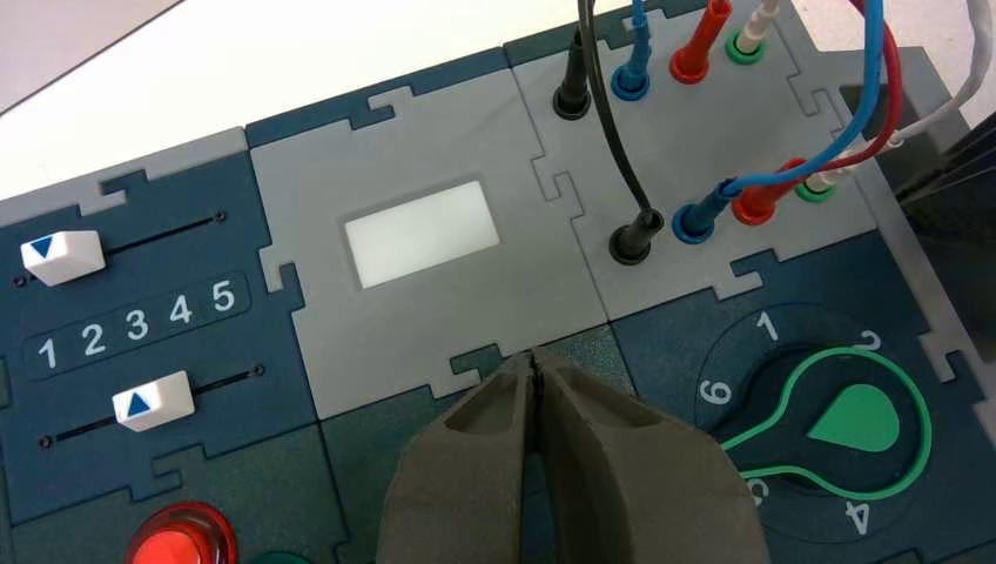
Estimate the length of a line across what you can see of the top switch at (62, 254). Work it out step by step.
Real size ≈ 1.6 cm
Edge pixels: (55, 232), (71, 279)
Apparent size = √((71 − 55)² + (279 − 232)²) = 50 px
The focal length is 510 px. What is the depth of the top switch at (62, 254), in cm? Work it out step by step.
Depth = focal length × real size / apparent size = 510 × 1.6 / 50 = 16.3 cm
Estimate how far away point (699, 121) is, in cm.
18.0
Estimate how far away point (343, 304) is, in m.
0.169
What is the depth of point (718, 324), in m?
0.166
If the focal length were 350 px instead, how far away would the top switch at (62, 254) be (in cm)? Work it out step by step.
Depth = focal length × real size / apparent size = 350 × 1.6 / 50 = 11.2 cm
